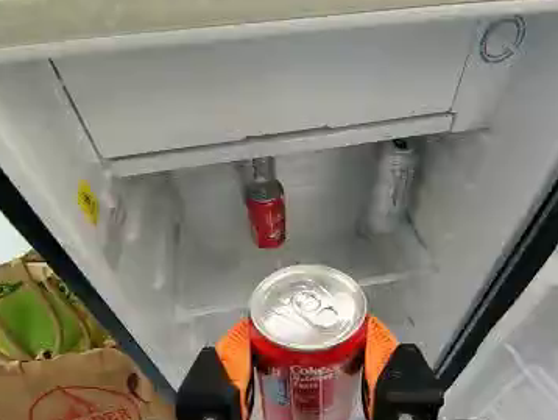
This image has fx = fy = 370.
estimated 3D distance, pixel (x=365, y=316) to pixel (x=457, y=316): 41.0 cm.
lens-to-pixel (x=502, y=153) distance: 37.8 cm.
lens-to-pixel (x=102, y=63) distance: 28.8 cm.
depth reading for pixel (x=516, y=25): 32.5 cm.
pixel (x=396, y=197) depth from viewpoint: 55.4 cm.
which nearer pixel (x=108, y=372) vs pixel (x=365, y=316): Pixel (x=365, y=316).
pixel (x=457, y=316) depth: 49.7 cm.
